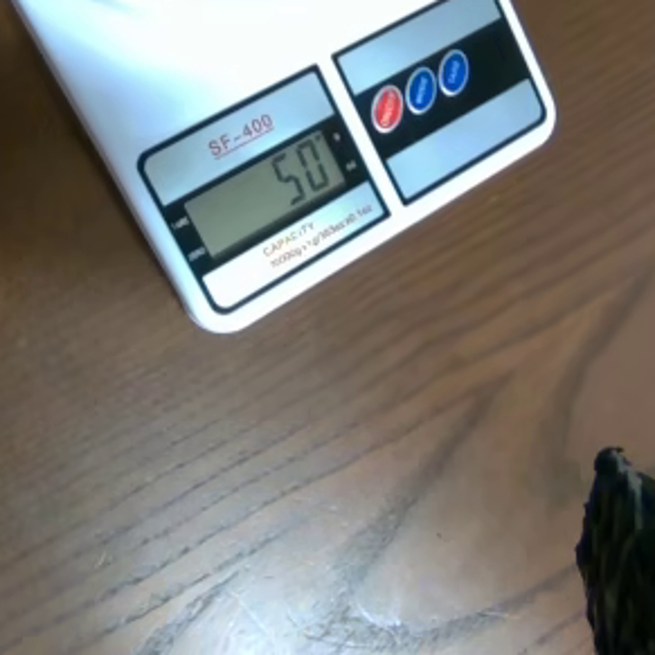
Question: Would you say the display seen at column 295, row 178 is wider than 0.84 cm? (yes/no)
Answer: Yes.

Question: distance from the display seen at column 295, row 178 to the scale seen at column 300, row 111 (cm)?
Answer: About 2.2 cm.

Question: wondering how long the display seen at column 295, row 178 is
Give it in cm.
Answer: About 5.0 cm.

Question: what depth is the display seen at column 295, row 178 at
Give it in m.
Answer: About 0.231 m.

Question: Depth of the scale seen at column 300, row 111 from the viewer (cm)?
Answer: About 23.2 cm.

